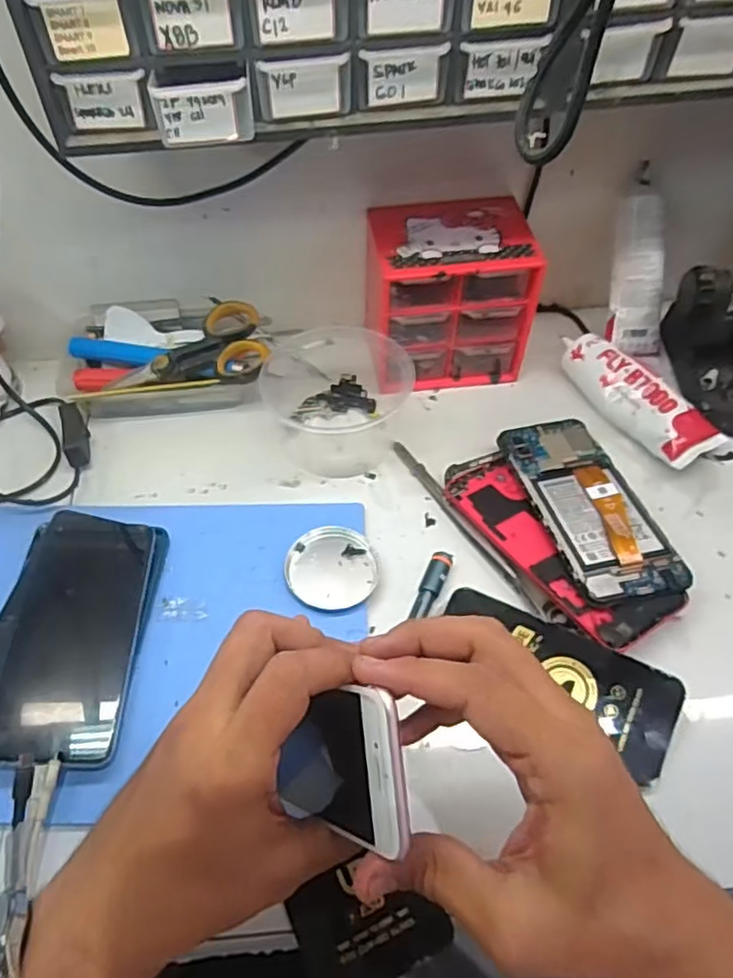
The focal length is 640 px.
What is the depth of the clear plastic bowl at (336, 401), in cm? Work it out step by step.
Edge pixels: (258, 386), (413, 386)
Actual span across the line of sight ≈ 12.7 cm
Apparent span = 413 - 258 = 155 px
Distance = focal length · actual span / apparent span = 640 · 12.7 / 155 = 52.4 cm
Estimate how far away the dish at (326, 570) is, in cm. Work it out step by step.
Edge pixels: (283, 569), (379, 569)
Actual span across the line of sight ≈ 6.6 cm
Apparent span = 379 - 283 = 96 px
Distance = focal length · actual span / apparent span = 640 · 6.6 / 96 = 44.0 cm
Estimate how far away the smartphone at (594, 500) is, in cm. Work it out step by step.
Edge pixels: (526, 425), (648, 596)
Actual span across the line of sight ≈ 14.8 cm
Apparent span = √((648 - 526)² + (596 - 425)²) = 210 px
Distance = focal length · actual span / apparent span = 640 · 14.8 / 210 = 45.1 cm
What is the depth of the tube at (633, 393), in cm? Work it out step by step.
Edge pixels: (563, 339), (706, 453)
Actual span across the line of sight ≈ 14.8 cm
Apparent span = √((706 - 563)² + (453 - 339)²) = 183 px
Distance = focal length · actual span / apparent span = 640 · 14.8 / 183 = 51.8 cm
